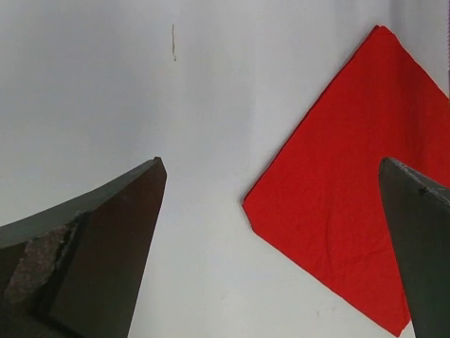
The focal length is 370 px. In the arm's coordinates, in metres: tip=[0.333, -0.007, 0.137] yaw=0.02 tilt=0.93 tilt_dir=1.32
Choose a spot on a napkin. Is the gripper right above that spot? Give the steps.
Napkin: at (366, 178)
Where the gripper would land: (213, 147)
Gap right in the picture ≈ 0.129 m
Gap up in the picture ≈ -0.031 m
Picture right, in the arm's axes = (cos(yaw), sin(yaw)) = (cos(0.02), sin(0.02)) = (1.000, 0.020)
Picture up, in the arm's axes = (-sin(yaw), cos(yaw)) = (-0.020, 1.000)
Move = gap right × picture right + gap up × picture up = 0.129 × (1.000, 0.020) + (-0.031) × (-0.020, 1.000) = (0.130, -0.028) m
Goal = tip + move = (0.333, -0.007) + (0.130, -0.028) = (0.463, -0.035) m
Distance to move = √(0.130² + (-0.028)²) = 0.133 m
Lined up (within 0.02 m)? 0.133 ≥ 0.02, so no
